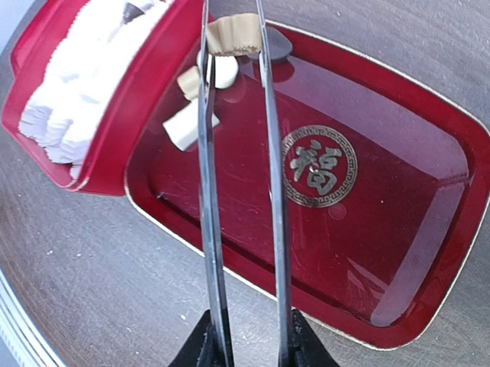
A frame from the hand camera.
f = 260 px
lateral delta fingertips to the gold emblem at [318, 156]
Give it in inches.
Looks like 1.7 in to the right.

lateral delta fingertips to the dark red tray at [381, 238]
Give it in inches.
Looks like 3.3 in to the right.

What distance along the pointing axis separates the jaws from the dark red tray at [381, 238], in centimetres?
About 6.2 cm along the axis.

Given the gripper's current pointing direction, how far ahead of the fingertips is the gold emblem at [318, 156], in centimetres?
Around 9.8 cm to go.

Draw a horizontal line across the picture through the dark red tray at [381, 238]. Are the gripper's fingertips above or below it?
In the picture, the gripper's fingertips are below the dark red tray at [381, 238].

